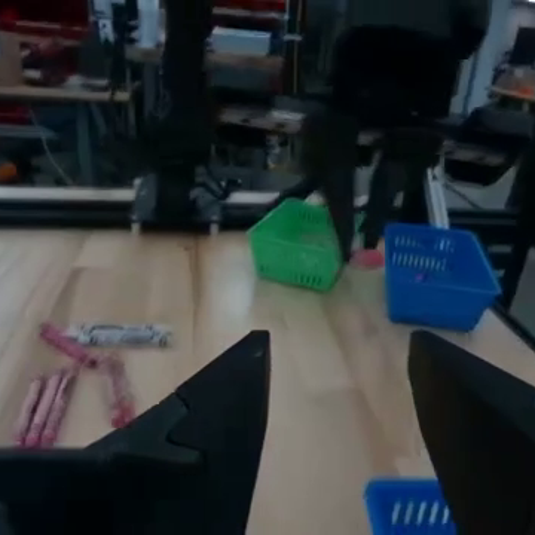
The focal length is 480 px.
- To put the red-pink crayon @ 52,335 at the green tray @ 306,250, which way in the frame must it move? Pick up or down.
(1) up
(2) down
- 1
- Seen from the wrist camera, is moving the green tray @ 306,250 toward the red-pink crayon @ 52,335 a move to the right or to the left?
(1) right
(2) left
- 2
